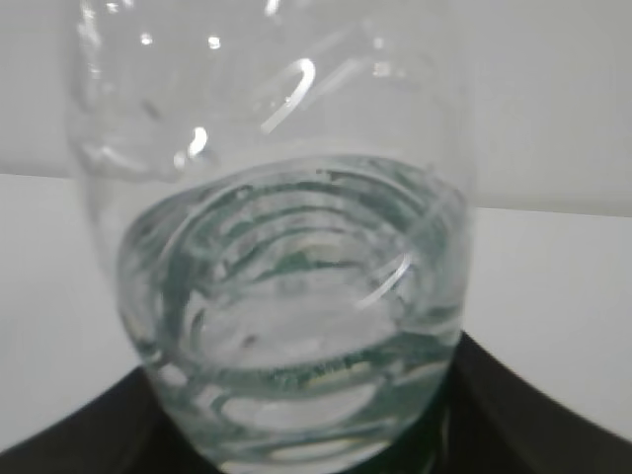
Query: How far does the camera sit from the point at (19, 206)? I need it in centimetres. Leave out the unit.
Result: 51.3
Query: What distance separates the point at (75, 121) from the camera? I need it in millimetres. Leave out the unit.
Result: 496
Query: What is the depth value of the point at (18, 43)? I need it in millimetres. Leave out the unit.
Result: 468
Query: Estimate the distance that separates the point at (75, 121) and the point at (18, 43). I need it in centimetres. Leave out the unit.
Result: 8.5
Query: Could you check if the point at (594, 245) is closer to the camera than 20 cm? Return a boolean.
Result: false
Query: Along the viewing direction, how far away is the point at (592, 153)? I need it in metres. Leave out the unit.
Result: 0.397
